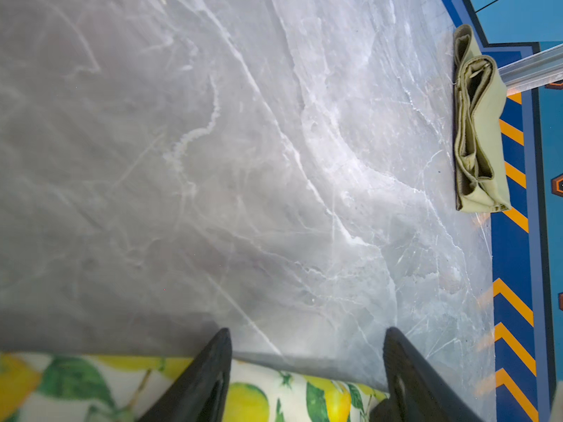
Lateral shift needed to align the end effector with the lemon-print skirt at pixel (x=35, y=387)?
left 7.4 centimeters
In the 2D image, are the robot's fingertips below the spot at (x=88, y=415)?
no
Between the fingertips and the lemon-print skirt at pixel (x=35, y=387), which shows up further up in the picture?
the fingertips
